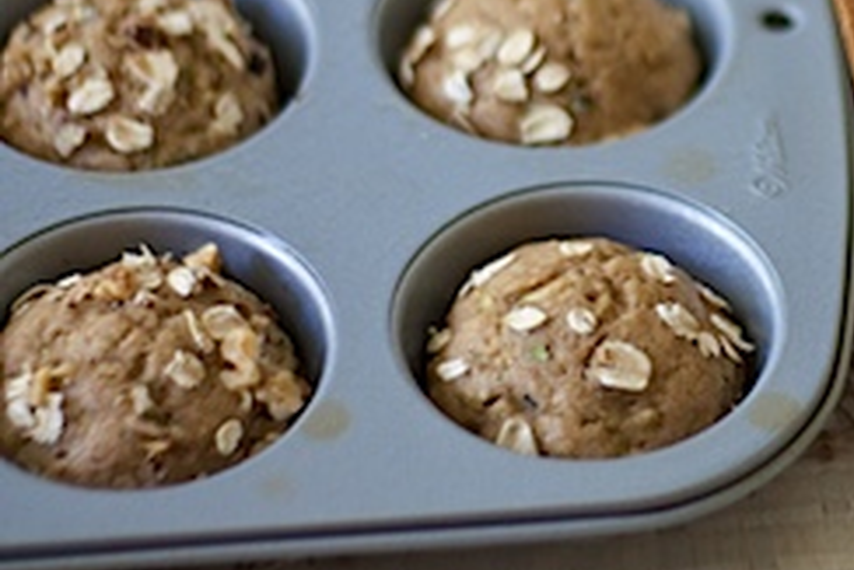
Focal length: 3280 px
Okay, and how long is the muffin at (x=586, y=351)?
About 2.4 inches
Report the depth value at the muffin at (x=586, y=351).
About 23.9 inches
